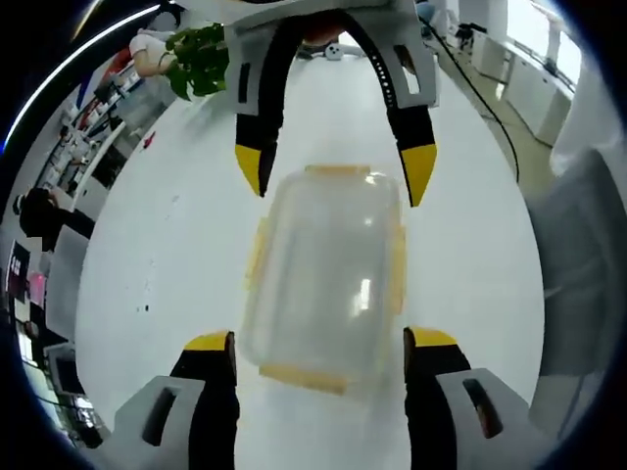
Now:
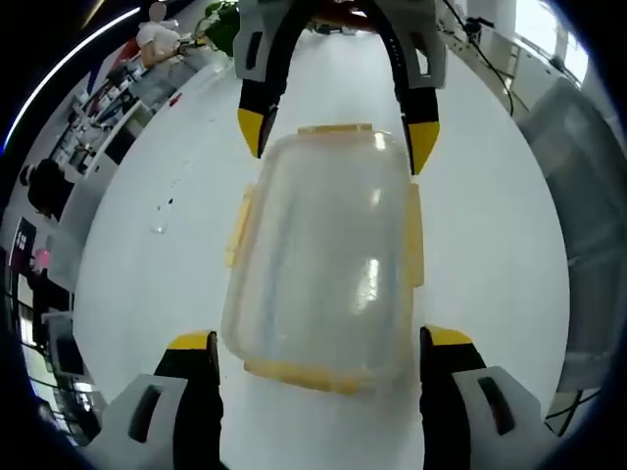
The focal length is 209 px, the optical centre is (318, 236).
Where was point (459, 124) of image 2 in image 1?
[459, 234]
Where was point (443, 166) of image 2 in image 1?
[422, 317]
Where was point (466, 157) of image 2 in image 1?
[456, 294]
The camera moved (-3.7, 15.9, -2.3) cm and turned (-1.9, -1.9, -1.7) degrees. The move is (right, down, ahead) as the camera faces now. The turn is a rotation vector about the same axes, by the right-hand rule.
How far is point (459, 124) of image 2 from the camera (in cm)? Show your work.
Match in image 1: (459, 234)
Lens distortion: too large to triangulate
Estimated depth ≈ 22.0 cm
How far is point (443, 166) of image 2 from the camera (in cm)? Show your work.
Match in image 1: (422, 317)
Lens distortion: too large to triangulate
Estimated depth ≈ 20.0 cm
